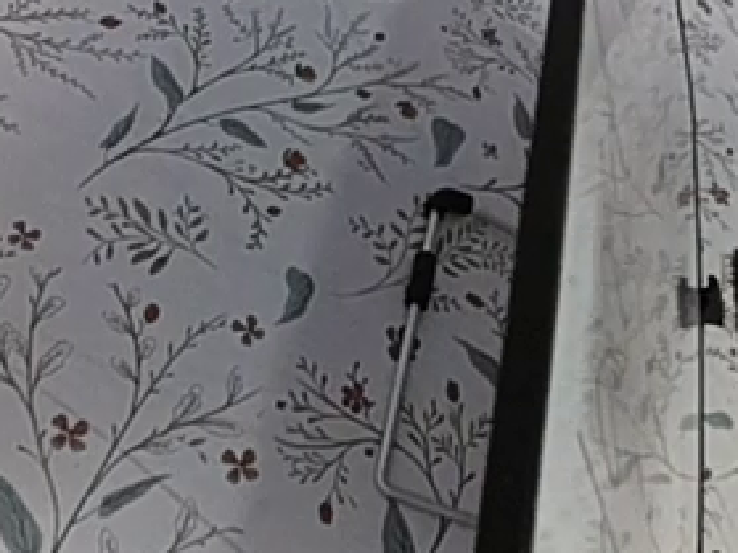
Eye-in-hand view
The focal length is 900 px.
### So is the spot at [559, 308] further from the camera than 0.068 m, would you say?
yes

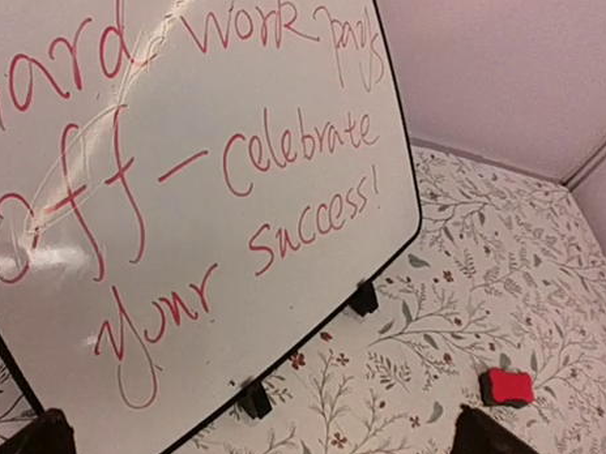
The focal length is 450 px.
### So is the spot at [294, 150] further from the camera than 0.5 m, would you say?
no

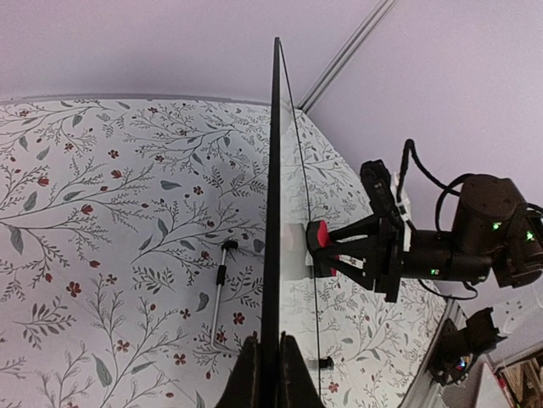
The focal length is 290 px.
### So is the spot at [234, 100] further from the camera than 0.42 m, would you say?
yes

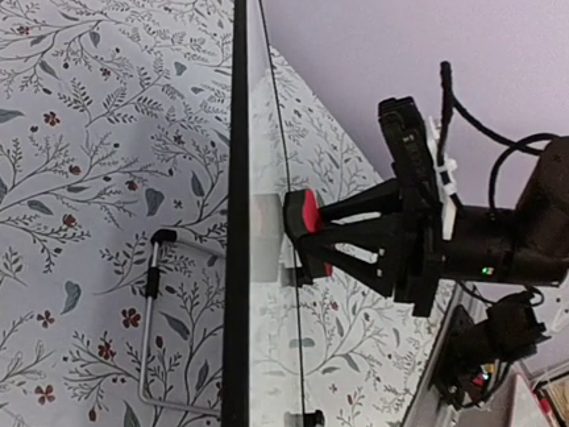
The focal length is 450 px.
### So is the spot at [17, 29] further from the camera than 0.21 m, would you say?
yes

